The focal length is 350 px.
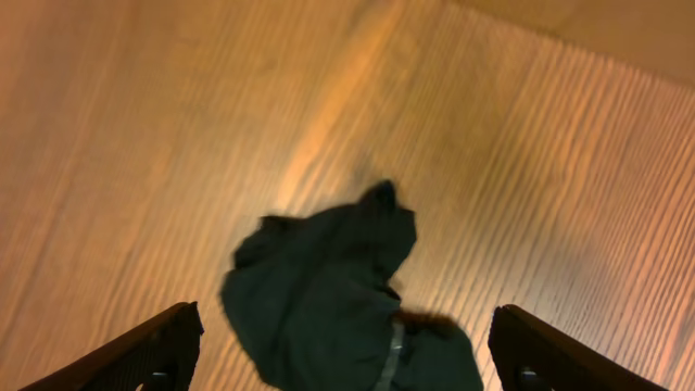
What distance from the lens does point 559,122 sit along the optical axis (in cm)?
31.1

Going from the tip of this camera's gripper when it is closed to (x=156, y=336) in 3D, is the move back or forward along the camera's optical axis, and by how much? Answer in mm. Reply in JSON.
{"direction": "back", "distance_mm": 21}

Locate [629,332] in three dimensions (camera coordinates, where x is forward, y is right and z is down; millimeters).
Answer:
(307, 251, 122)

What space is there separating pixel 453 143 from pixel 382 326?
171 mm

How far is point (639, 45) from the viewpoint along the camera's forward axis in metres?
0.302

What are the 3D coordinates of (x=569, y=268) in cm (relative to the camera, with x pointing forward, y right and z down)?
(31.0, 20.0, 6.6)

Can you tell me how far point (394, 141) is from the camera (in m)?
0.321

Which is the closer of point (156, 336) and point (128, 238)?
point (156, 336)

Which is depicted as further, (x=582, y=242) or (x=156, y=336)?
(x=582, y=242)

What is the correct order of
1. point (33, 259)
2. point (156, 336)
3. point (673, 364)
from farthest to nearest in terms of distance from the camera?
1. point (33, 259)
2. point (673, 364)
3. point (156, 336)

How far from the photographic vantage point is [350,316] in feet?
0.960

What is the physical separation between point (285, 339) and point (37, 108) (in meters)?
0.332

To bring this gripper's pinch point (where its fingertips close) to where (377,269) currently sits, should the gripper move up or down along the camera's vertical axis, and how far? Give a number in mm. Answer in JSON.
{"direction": "down", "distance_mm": 31}

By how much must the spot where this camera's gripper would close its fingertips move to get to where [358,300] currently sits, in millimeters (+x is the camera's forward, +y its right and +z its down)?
(202, 12, 54)

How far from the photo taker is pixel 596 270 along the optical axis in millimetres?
309

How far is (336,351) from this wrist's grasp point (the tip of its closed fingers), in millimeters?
218

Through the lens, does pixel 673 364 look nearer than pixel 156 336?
No

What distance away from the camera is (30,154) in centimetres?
34.6

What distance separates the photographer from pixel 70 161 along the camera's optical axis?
343 millimetres

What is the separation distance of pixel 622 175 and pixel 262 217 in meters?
0.325

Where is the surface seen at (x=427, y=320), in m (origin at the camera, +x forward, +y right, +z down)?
(0.318, 0.075, 0.115)

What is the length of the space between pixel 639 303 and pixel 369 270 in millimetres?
239

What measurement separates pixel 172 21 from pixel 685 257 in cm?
51.4

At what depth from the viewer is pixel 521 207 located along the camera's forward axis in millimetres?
313

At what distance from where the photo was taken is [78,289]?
0.342m

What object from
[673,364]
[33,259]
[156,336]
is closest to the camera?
[156,336]

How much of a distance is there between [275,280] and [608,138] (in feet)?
1.047
